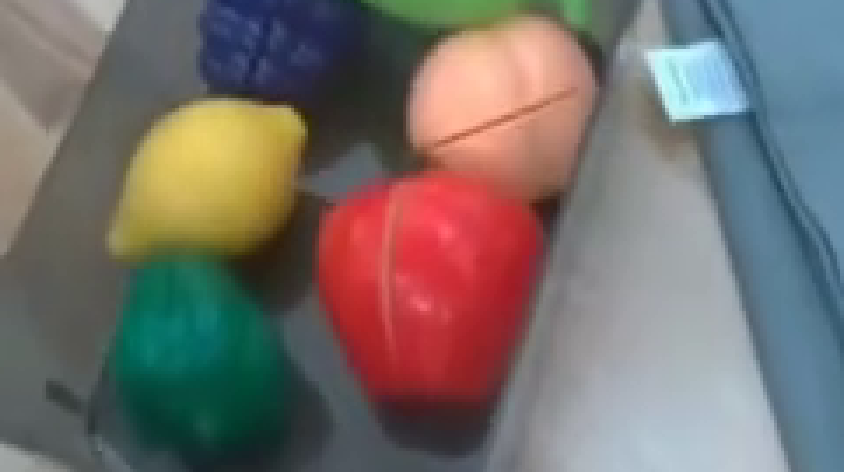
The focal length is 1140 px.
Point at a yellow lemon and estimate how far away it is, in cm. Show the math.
Position in the image: (208, 194)
Endpoints: (131, 168), (293, 201)
Apparent size = sqrt((293 - 131)^2 + (201 - 168)^2) = 165 px
Actual size ≈ 4.4 cm
Depth = focal length * actual size / apparent size = 1140 * 4.4 / 165 = 30.4 cm
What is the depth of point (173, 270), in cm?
29.5
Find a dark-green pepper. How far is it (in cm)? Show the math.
Position in the image: (201, 368)
Endpoints: (201, 260), (201, 466)
Apparent size = 466 - 260 = 206 px
Actual size ≈ 5.3 cm
Depth = focal length * actual size / apparent size = 1140 * 5.3 / 206 = 29.3 cm
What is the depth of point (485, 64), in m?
0.30
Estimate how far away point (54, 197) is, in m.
0.29
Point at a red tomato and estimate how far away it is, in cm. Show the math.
Position in the image: (432, 242)
Endpoints: (421, 399), (434, 172)
Apparent size = sqrt((434 - 421)^2 + (399 - 172)^2) = 227 px
Actual size ≈ 5.6 cm
Depth = focal length * actual size / apparent size = 1140 * 5.6 / 227 = 28.1 cm
